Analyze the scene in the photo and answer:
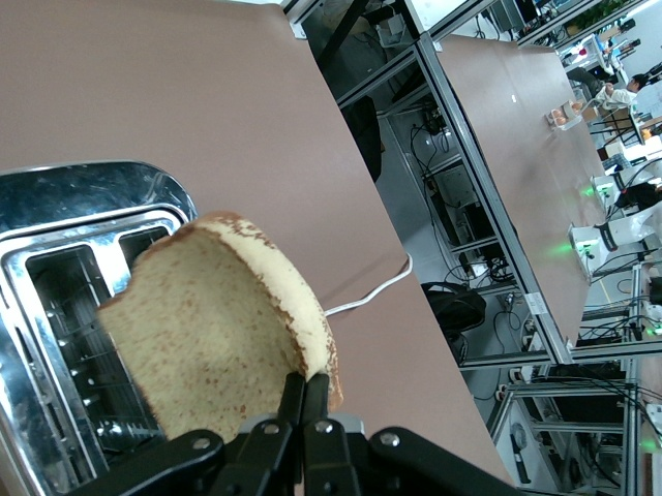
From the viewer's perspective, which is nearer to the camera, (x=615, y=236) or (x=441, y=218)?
(x=615, y=236)

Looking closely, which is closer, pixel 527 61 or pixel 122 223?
pixel 122 223

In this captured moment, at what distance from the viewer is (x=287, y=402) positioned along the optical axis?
0.135m

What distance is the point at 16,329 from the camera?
0.215 metres

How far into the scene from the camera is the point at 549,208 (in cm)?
161.9

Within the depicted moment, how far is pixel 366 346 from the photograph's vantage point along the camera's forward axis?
656mm

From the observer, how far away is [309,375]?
152mm

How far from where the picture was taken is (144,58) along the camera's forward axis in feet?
1.694

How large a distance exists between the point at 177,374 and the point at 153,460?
0.088 m

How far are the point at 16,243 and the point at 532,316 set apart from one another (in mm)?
1419

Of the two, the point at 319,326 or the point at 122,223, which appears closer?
the point at 319,326

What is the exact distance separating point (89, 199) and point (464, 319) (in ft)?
4.874

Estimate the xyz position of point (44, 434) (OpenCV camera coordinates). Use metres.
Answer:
(-0.154, 0.099, 0.211)

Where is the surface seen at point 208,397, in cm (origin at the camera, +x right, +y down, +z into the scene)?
(-5.7, 6.7, 18.1)

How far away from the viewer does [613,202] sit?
8.059 ft

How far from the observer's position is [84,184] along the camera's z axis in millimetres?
256

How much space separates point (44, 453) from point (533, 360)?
66.66 inches
